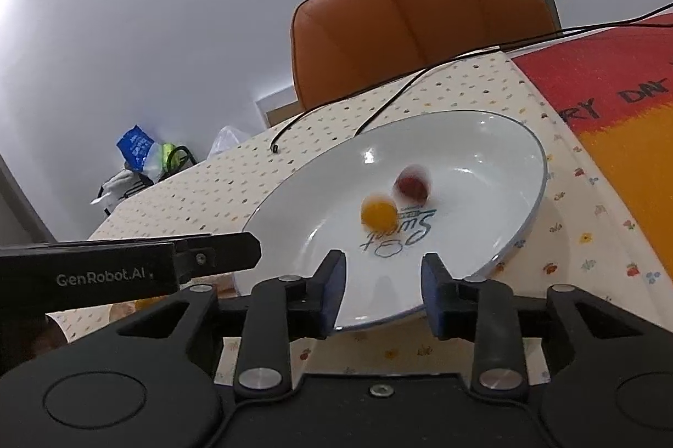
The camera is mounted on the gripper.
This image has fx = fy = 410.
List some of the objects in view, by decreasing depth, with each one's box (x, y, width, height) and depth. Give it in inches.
blue plastic bag: [117, 125, 37, 47]; 69.2 in
clear plastic bag: [208, 126, 42, 32]; 67.7 in
dark red ball: [395, 166, 35, 39]; 10.9 in
white oval plate: [234, 111, 312, 219]; 10.5 in
orange ball: [361, 195, 38, 38]; 10.1 in

